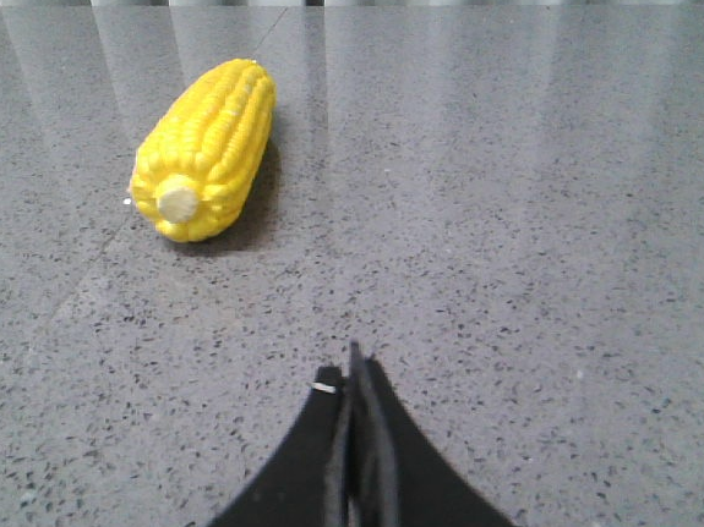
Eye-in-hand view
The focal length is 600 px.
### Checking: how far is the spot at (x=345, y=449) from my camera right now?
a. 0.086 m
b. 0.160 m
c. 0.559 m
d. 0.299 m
a

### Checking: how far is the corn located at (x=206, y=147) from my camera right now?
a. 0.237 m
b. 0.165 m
a

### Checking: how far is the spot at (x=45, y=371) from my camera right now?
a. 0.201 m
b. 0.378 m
a

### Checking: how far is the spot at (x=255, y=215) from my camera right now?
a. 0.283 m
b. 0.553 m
a

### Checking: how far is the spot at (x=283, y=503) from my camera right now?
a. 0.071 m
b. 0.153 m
a

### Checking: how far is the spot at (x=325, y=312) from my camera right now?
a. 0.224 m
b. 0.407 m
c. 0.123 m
a

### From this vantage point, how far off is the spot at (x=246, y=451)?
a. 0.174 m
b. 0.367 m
a

